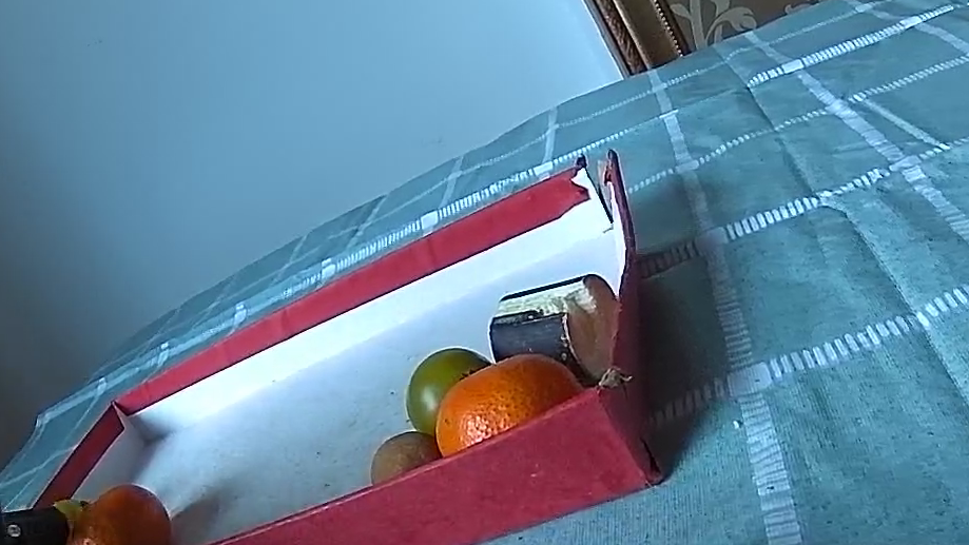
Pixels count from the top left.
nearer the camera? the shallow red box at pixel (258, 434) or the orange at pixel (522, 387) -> The orange.
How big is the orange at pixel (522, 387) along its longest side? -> 4.0 centimeters.
